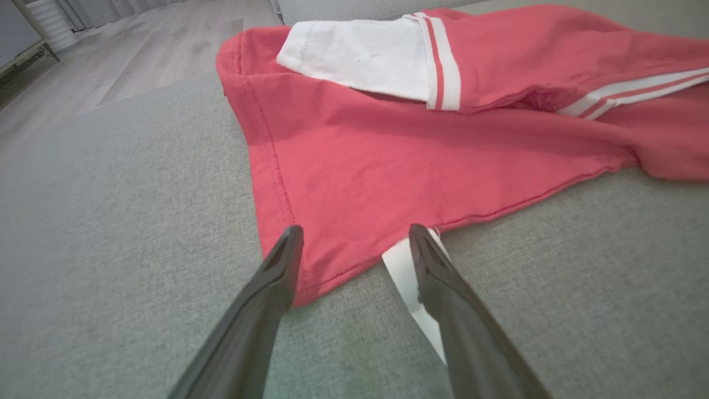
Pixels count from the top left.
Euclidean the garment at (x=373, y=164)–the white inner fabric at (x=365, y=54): 7.9 cm
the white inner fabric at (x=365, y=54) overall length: 10.1 cm
